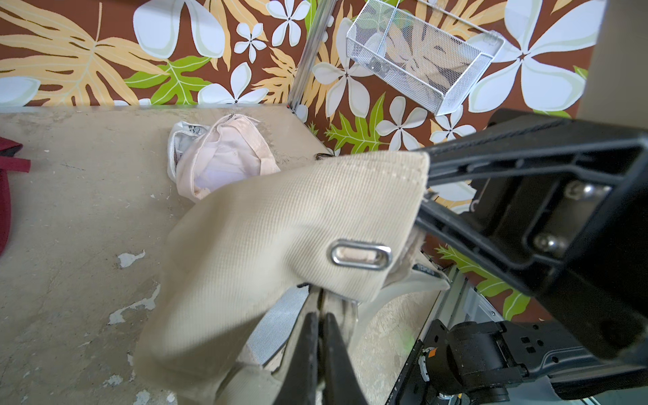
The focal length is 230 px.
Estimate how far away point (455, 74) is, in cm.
51.3
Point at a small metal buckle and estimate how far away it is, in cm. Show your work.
Position in the image: (343, 248)
Endpoints: (329, 250), (392, 259)
Apparent size = √((392 − 329)² + (259 − 250)²) = 64 px
Actual size ≈ 2.4 cm
Depth = focal length × actual size ÷ apparent size = 230 × 2.4 ÷ 64 = 8.6 cm
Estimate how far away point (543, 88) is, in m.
0.426
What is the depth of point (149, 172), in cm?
41.6
